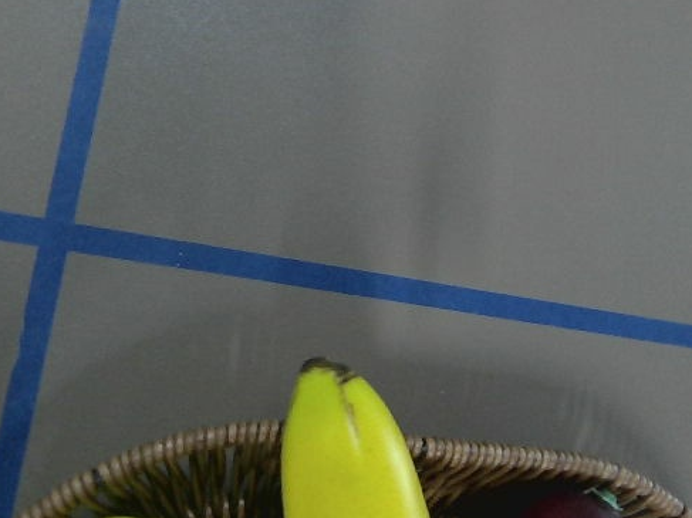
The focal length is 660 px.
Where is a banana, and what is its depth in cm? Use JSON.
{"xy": [351, 494], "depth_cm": 16.8}
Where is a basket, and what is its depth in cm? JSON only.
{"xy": [206, 477], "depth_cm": 22.4}
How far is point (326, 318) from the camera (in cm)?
25.6
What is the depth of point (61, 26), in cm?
23.9
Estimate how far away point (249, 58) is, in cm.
25.4
